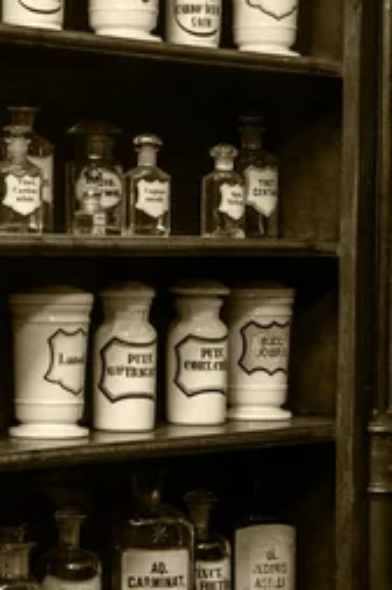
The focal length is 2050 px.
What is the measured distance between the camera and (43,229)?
2.66 meters

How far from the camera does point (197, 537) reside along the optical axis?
2956mm

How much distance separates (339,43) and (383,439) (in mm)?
590

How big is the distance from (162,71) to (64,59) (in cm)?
16

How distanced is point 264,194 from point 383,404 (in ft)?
1.17

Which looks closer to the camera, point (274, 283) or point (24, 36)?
point (24, 36)

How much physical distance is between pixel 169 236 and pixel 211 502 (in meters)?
0.41

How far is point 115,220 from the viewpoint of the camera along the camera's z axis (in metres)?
2.78

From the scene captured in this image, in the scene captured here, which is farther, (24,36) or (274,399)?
(274,399)

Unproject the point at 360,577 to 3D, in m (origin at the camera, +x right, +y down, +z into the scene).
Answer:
(0.24, 0.42, 3.06)

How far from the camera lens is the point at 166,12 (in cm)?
289

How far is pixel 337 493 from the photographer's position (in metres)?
3.06

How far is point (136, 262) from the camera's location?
3050 mm

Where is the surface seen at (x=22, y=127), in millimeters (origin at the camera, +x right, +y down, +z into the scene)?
(-227, -220, 2670)

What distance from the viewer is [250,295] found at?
3.01 meters

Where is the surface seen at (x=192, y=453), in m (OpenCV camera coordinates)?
(-0.01, 0.22, 2.90)

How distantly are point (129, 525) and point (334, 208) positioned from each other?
0.57 metres

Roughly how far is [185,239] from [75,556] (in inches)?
17.9

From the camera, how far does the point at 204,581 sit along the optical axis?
9.68 ft

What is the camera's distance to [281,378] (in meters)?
3.05
